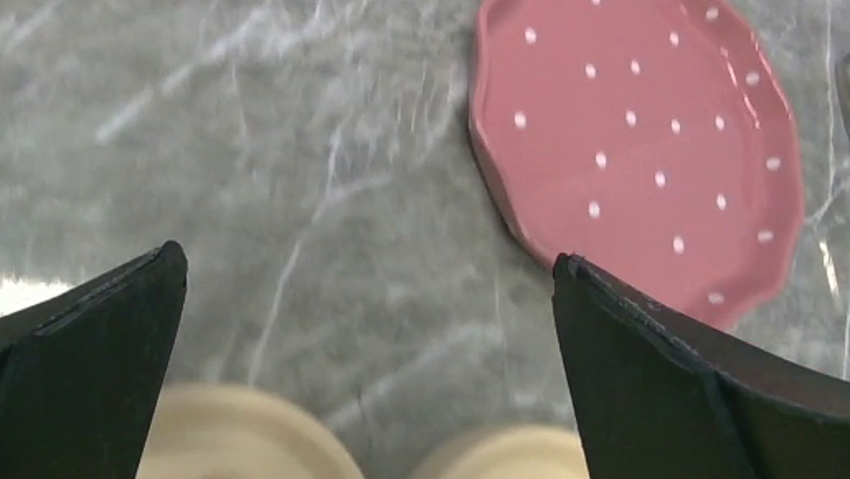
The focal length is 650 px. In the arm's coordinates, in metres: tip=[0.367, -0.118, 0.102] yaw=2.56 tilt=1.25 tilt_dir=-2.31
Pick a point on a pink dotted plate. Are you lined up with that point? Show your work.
Pink dotted plate: at (634, 134)
Spot straight below the gripper: (269, 313)
Offset right in the picture ≈ 0.165 m
Offset up in the picture ≈ 0.094 m
Picture right, in the arm's axes = (cos(yaw), sin(yaw)) = (cos(2.56), sin(2.56)) = (-0.836, 0.549)
Picture up, in the arm's axes = (-sin(yaw), cos(yaw)) = (-0.549, -0.836)
Move = offset right × picture right + offset up × picture up = 0.165 × (-0.836, 0.549) + 0.094 × (-0.549, -0.836) = (-0.190, 0.012) m
New position = tip + move = (0.367, -0.118) + (-0.190, 0.012) = (0.177, -0.106) m
Distance to move = √((-0.190)² + 0.012²) = 0.190 m
Lined up (within 0.02 m)? 0.190 ≥ 0.02, so no
